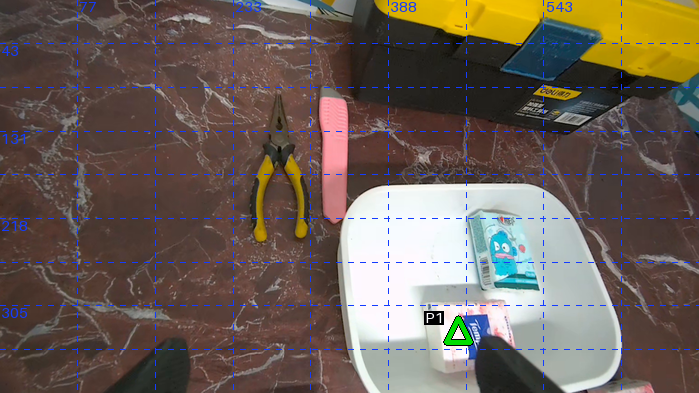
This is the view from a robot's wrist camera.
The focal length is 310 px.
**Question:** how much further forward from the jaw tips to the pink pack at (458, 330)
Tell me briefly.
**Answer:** About 4.7 inches, forward only.

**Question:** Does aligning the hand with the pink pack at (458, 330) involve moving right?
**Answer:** Yes

